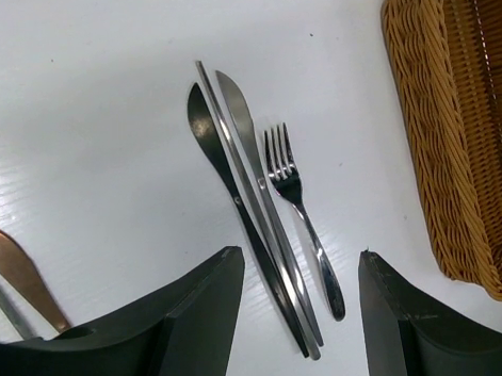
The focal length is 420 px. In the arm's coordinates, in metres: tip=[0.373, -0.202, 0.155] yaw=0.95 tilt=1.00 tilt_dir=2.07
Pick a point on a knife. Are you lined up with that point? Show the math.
Knife: pixel (237, 105)
Spot straight below the gripper: (182, 231)
Gap right in the picture ≈ 0.035 m
Gap up in the picture ≈ 0.083 m
Picture right, in the arm's axes = (cos(yaw), sin(yaw)) = (cos(0.95), sin(0.95)) = (0.582, 0.813)
Picture up, in the arm's axes = (-sin(yaw), cos(yaw)) = (-0.813, 0.582)
Move = gap right × picture right + gap up × picture up = 0.035 × (0.582, 0.813) + 0.083 × (-0.813, 0.582) = (-0.047, 0.077) m
Goal = tip + move = (0.373, -0.202) + (-0.047, 0.077) = (0.326, -0.125) m
Length of the move = √((-0.047)² + 0.077²) = 0.090 m
Lined up (within 0.02 m)? 0.090 ≥ 0.02, so no
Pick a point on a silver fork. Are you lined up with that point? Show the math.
Silver fork: pixel (282, 169)
Spot straight below the gripper: (182, 231)
Gap right in the picture ≈ 0.071 m
Gap up in the picture ≈ 0.042 m
Picture right, in the arm's axes = (cos(yaw), sin(yaw)) = (cos(0.95), sin(0.95)) = (0.582, 0.813)
Picture up, in the arm's axes = (-sin(yaw), cos(yaw)) = (-0.813, 0.582)
Move = gap right × picture right + gap up × picture up = 0.071 × (0.582, 0.813) + 0.042 × (-0.813, 0.582) = (0.007, 0.082) m
Goal = tip + move = (0.373, -0.202) + (0.007, 0.082) = (0.380, -0.120) m
Length of the move = √(0.007² + 0.082²) = 0.082 m
Lined up (within 0.02 m)? 0.082 ≥ 0.02, so no
